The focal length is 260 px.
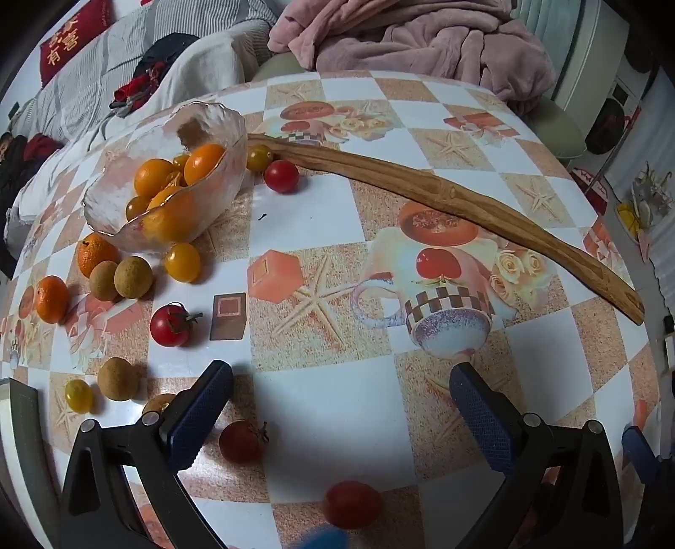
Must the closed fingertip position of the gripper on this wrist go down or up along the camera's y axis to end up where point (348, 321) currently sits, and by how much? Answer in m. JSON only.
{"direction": "up", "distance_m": 0.019}

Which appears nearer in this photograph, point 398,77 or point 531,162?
point 531,162

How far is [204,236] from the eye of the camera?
147 mm

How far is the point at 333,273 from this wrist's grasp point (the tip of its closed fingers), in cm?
4.3

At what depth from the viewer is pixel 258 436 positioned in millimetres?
90

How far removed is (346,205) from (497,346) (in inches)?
4.74

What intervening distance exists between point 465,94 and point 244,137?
30.8 cm

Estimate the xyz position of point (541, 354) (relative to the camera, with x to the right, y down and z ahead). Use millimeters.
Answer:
(115, 38, 112)

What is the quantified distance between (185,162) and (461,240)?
205 mm

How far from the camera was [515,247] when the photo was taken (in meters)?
0.144

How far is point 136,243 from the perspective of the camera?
0.108m

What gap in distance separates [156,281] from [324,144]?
0.161 m

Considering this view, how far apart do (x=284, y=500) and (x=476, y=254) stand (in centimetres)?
16.6

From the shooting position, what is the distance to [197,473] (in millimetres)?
87

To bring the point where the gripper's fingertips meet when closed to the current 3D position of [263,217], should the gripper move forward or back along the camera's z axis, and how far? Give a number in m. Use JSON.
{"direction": "forward", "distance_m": 0.022}

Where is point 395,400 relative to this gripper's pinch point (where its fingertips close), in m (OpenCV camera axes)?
(0.025, 0.015, -0.024)

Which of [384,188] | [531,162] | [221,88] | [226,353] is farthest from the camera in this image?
[221,88]

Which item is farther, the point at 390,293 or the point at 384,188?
the point at 384,188

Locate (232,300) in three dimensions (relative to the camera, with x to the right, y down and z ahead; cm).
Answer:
(-5.7, 0.6, 12.8)

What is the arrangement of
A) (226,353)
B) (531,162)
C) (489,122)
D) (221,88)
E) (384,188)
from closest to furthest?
(226,353) < (384,188) < (531,162) < (489,122) < (221,88)

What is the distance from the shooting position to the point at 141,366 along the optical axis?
0.110m

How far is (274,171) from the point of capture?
0.149 meters

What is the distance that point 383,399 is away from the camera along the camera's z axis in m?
0.107

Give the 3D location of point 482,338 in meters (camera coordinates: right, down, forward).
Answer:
(0.074, 0.026, 0.118)

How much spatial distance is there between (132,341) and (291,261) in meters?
0.110

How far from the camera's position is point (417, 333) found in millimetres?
120

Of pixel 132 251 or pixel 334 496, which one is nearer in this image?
pixel 334 496
